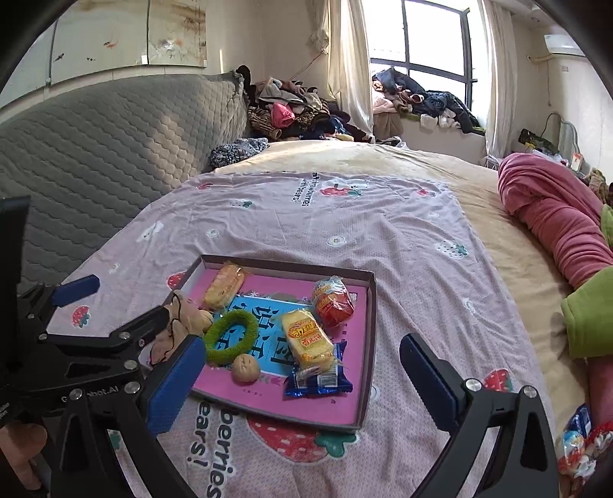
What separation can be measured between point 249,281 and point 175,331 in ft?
0.522

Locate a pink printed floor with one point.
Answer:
(355, 338)

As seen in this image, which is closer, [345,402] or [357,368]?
[345,402]

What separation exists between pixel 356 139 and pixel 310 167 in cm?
119.5

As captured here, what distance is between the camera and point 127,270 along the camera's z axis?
42.1cm

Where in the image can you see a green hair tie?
[229, 337]

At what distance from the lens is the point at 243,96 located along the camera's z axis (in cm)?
130.3

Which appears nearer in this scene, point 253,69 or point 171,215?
point 171,215

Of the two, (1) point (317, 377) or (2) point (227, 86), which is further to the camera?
(2) point (227, 86)

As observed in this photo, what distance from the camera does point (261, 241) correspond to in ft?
1.525

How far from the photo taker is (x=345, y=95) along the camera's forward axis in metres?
1.818

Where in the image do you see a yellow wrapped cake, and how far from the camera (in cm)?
(306, 339), 24.2 cm

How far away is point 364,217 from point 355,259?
5.86 inches

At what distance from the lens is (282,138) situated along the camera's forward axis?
152.6 cm

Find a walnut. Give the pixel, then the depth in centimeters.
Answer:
[245, 367], 24.1 centimeters

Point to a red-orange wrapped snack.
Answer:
(332,300)

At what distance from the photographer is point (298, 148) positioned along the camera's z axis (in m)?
1.209

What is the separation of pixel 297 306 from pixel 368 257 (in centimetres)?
15.8

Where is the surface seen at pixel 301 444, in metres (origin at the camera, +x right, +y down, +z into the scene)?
(-0.003, 0.184, 0.194)

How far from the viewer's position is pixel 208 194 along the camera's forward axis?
0.678 m

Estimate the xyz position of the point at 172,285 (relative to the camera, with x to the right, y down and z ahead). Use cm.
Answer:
(-24.5, 3.3, 38.9)

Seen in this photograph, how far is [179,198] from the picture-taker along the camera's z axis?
678 mm

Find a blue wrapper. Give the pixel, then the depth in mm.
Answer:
[317, 379], 230 mm
